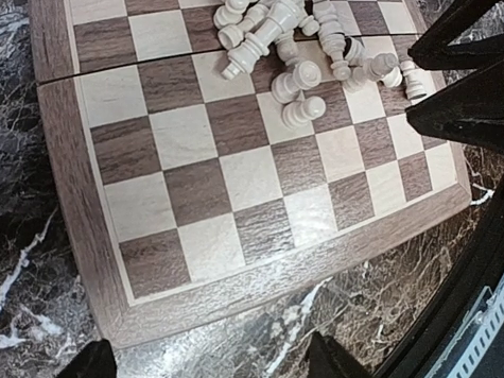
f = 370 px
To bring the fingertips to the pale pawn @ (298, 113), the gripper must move 49mm right, 35mm up and 125mm forward.
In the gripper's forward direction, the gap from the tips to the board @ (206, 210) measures 99mm.
